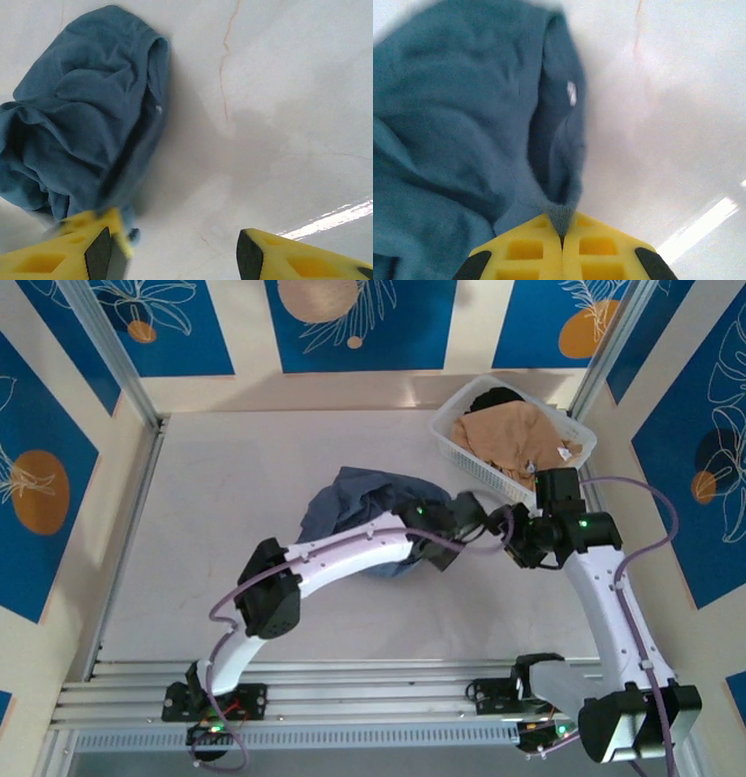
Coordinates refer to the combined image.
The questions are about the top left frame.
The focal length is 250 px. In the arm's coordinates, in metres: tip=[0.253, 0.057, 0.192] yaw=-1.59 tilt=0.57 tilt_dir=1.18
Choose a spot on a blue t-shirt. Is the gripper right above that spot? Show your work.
Blue t-shirt: pixel (77, 119)
Where the gripper would land: (268, 143)
Offset right in the picture ≈ -0.212 m
Offset up in the picture ≈ 0.015 m
Picture right, in the arm's axes = (cos(yaw), sin(yaw)) = (cos(-1.59), sin(-1.59)) = (-0.019, -1.000)
Picture up, in the arm's axes = (-sin(yaw), cos(yaw)) = (1.000, -0.019)
Move = offset right × picture right + offset up × picture up = -0.212 × (-0.019, -1.000) + 0.015 × (1.000, -0.019) = (0.019, 0.212) m
Goal = tip + move = (0.253, 0.057) + (0.019, 0.212) = (0.272, 0.269) m
Length of the move = √(0.019² + 0.212²) = 0.213 m
Lined up (within 0.02 m)? 0.213 ≥ 0.02, so no
